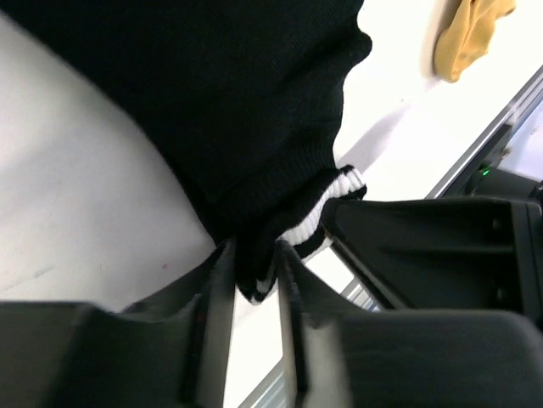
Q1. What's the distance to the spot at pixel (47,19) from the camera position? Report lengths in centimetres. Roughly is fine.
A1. around 7 cm

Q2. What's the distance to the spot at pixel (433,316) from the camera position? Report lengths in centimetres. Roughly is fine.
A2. around 3 cm

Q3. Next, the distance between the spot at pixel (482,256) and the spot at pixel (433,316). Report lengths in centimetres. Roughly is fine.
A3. around 11 cm

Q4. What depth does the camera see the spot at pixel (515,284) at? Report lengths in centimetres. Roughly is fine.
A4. around 11 cm

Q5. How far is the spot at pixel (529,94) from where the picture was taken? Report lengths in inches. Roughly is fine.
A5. around 18 in

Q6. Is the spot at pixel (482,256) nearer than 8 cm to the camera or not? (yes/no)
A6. no

